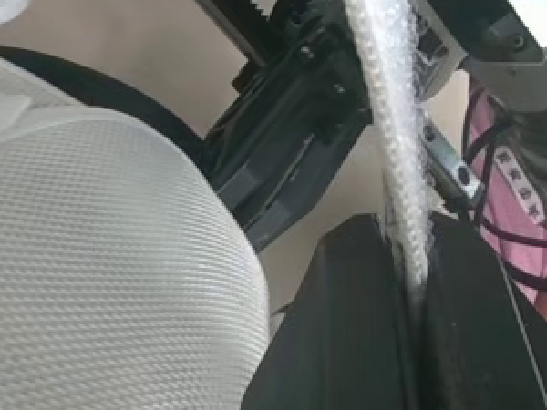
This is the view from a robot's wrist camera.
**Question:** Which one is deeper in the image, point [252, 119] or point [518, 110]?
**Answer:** point [518, 110]

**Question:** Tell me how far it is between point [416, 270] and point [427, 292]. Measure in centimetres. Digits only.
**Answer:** 0.3

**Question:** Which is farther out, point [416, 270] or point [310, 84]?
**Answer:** point [310, 84]

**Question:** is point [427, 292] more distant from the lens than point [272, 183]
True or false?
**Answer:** false

